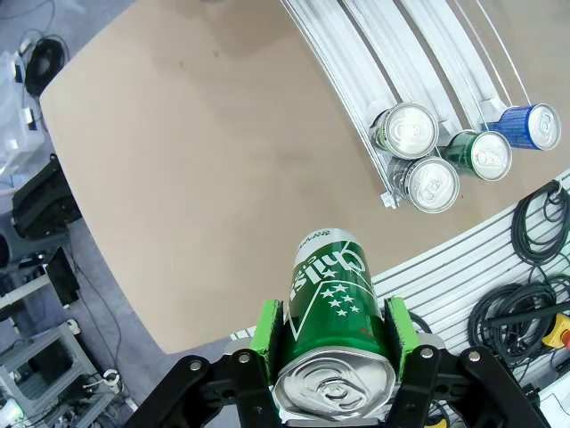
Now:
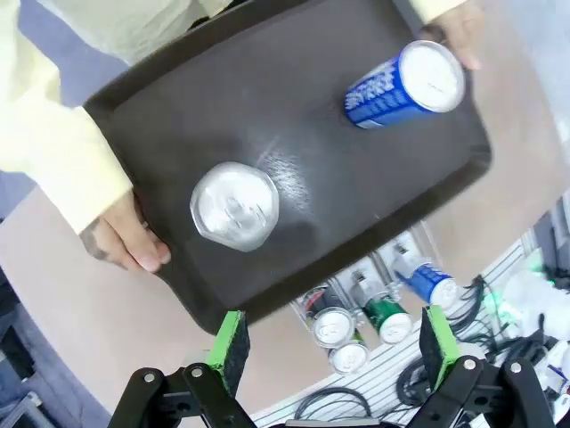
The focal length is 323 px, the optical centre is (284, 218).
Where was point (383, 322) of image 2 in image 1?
[473, 146]
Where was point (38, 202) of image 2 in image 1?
[98, 48]
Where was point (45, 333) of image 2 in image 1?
[76, 190]
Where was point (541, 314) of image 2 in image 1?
out of view
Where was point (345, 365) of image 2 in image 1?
[426, 194]
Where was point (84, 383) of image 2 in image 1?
[106, 253]
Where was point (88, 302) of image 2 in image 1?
[129, 146]
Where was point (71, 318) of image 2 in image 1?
[107, 168]
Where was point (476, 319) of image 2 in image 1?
[562, 253]
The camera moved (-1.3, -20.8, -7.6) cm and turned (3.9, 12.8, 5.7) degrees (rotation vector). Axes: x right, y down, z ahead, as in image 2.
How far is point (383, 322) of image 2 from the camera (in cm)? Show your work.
Match in image 1: (473, 146)
Lens distortion: too large to triangulate
Depth by eye ≈ 39.7 cm
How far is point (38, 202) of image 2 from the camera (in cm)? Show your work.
Match in image 1: (98, 48)
Lens distortion: too large to triangulate
Depth by eye ≈ 45.7 cm
